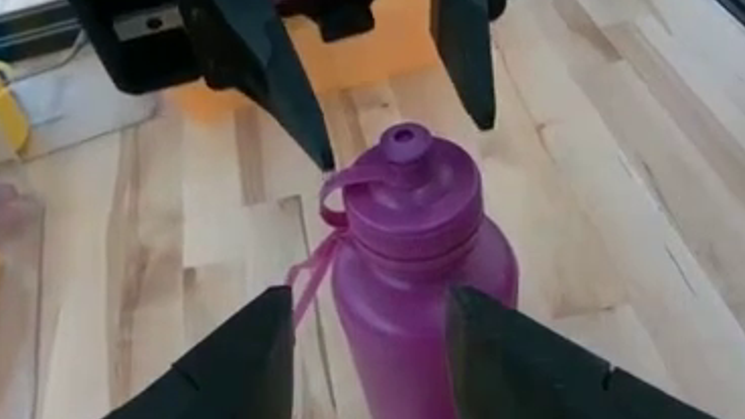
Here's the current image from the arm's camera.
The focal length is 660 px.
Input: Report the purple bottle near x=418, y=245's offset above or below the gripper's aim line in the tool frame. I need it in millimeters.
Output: 31 mm down.
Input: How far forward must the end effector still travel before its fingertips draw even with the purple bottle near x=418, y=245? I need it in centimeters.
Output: Approx. 9.3 cm.
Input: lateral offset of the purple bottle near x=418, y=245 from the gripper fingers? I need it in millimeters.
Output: 22 mm right.
